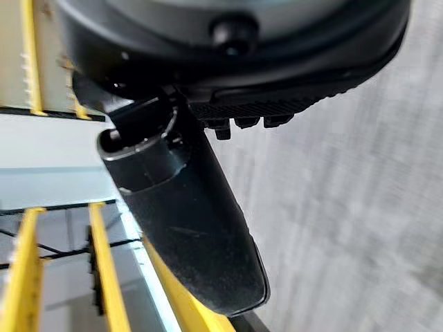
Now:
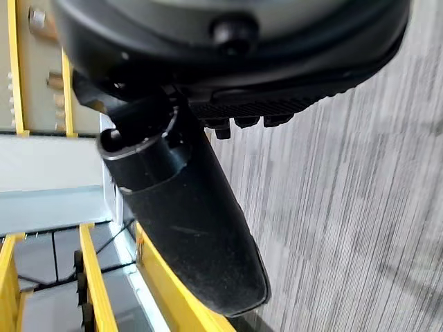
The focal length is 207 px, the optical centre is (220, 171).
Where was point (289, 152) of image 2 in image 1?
[269, 152]
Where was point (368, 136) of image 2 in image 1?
[327, 147]
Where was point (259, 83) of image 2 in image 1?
on the gripper
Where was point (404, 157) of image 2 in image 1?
[351, 168]
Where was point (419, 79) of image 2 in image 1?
[369, 103]
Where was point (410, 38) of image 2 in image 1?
hidden
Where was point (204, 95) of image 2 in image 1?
on the gripper
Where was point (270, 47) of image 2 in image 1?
on the gripper
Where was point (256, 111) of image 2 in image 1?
on the gripper
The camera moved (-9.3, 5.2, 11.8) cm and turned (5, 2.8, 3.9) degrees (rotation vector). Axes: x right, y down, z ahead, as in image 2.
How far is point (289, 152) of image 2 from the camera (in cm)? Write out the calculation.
Same point in image 1: (269, 152)
Lens distortion: small
Without the rotation = (269, 152) rotated by (-5, -2.8, -3.9) degrees = (257, 167)
Shift in x = 257 − 289 = -32 px
Pixels from centre = 257 − 220 = 37 px
Depth = (focal length × move right − pixels from centre × move ahead) / shift = (207 × (-9.3) − 37 × 11.8) / (-32) = (-1925.1 − 436.6) / (-32) = -2361.7 / (-32) = 73.8 cm
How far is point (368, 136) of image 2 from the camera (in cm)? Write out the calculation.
Same point in image 1: (327, 147)
Lens distortion: small
Without the rotation = (327, 147) rotated by (-5, -2.8, -3.9) degrees = (313, 159)
Shift in x = 313 − 368 = -55 px
Pixels from centre = 313 − 220 = 93 px
Depth = (focal length × move right − pixels from centre × move ahead) / shift = (207 × (-9.3) − 93 × 11.8) / (-55) = (-1925.1 − 1097.4) / (-55) = -3022.5 / (-55) = 55.0 cm
